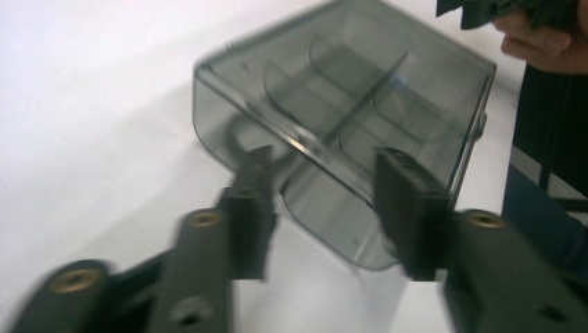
Need depth of the box at (x=347, y=118) from the camera. I need it in centimetres. Leave out the unit.
Answer: 21.2
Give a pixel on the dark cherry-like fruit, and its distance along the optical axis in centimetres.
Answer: No dark cherry-like fruit visible.
